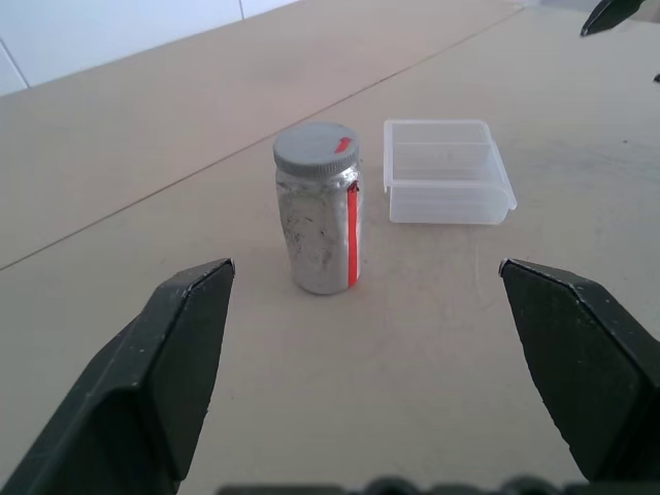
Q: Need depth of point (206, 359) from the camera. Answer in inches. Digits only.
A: 3.1
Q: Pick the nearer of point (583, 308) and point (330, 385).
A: point (583, 308)
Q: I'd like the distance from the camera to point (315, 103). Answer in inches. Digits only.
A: 19.2
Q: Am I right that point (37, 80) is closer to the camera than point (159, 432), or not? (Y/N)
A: N
